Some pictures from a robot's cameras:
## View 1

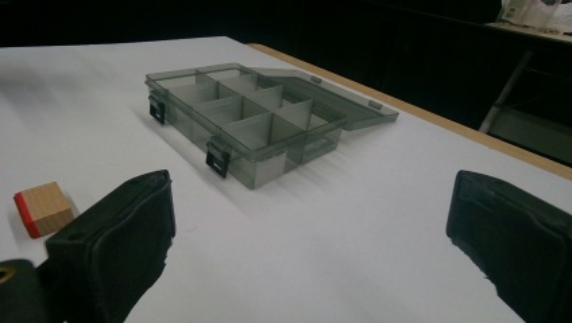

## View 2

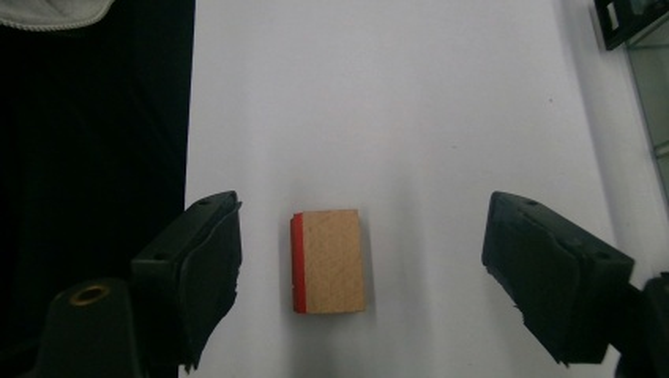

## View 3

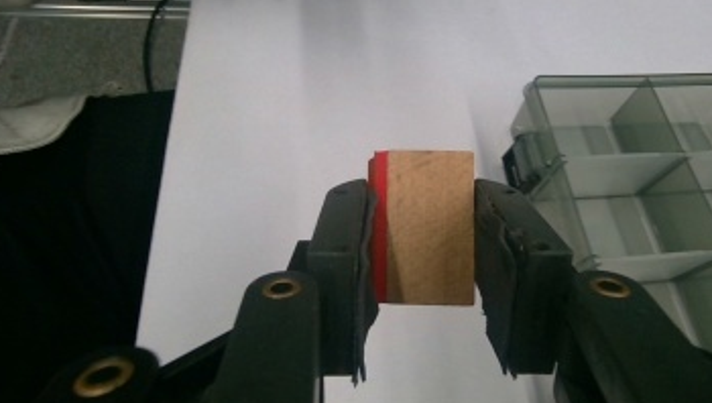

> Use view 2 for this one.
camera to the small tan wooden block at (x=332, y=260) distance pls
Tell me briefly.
0.120 m from the camera.
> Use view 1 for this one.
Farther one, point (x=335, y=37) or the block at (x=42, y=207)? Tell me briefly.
Probably point (x=335, y=37).
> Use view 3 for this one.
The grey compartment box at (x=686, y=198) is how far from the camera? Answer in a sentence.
It's 0.198 m away.
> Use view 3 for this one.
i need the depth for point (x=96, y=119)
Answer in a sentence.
It's about 0.367 m away.
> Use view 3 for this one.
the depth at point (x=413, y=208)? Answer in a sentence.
It's roughly 0.085 m from the lens.
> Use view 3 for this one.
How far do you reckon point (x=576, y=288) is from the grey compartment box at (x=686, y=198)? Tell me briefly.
roughly 0.182 m
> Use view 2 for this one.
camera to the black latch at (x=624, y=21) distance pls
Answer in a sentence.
The black latch at (x=624, y=21) sits about 0.134 m away.
